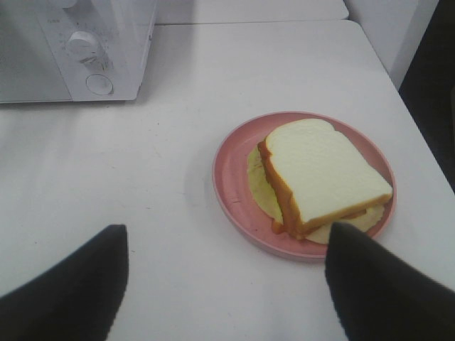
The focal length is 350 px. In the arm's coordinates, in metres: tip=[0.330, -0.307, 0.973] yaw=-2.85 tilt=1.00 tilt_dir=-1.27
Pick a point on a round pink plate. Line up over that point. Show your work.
Round pink plate: pixel (231, 174)
Where the gripper would land: below the image
Offset right in the image ≈ 0.010 m
Offset up in the image ≈ 0.201 m
Image right, in the arm's axes = (cos(yaw), sin(yaw)) = (cos(-2.85), sin(-2.85)) = (-0.958, -0.287)
Image up, in the arm's axes = (-sin(yaw), cos(yaw)) = (0.287, -0.958)
Move = offset right × image right + offset up × image up = 0.010 × (-0.958, -0.287) + 0.201 × (0.287, -0.958) = (0.048, -0.195) m
Target = tip + move = (0.330, -0.307) + (0.048, -0.195) = (0.378, -0.502) m
Length of the move = √(0.048² + (-0.195)²) = 0.201 m
Lined up before moving (within 0.02 m)? 0.201 ≥ 0.02, so no
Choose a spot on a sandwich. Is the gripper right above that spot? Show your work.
Sandwich: pixel (323, 174)
Where the gripper would land: below the image
Offset right in the image ≈ 0.110 m
Offset up in the image ≈ 0.168 m
Image right, in the arm's axes = (cos(yaw), sin(yaw)) = (cos(-2.85), sin(-2.85)) = (-0.958, -0.287)
Image up, in the arm's axes = (-sin(yaw), cos(yaw)) = (0.287, -0.958)
Move = offset right × image right + offset up × image up = 0.110 × (-0.958, -0.287) + 0.168 × (0.287, -0.958) = (-0.057, -0.193) m
Target = tip + move = (0.330, -0.307) + (-0.057, -0.193) = (0.273, -0.500) m
Length of the move = √((-0.057)² + (-0.193)²) = 0.201 m
Lined up (within 0.02 m)? 0.201 ≥ 0.02, so no
